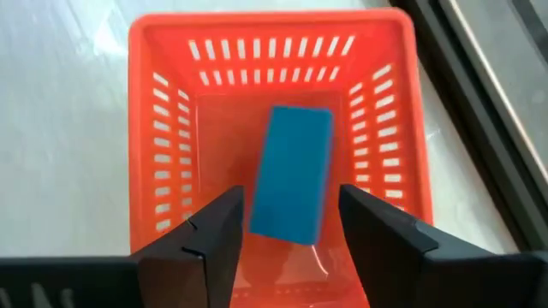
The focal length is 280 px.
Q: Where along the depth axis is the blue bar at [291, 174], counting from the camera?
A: 13 centimeters
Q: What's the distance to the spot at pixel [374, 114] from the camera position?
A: 14 centimeters
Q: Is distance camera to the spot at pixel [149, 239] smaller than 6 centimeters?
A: no
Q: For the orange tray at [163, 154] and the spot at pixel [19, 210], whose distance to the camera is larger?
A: the spot at pixel [19, 210]
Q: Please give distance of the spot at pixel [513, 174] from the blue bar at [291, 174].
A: 13 centimeters
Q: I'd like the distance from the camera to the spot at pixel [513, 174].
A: 16 centimeters
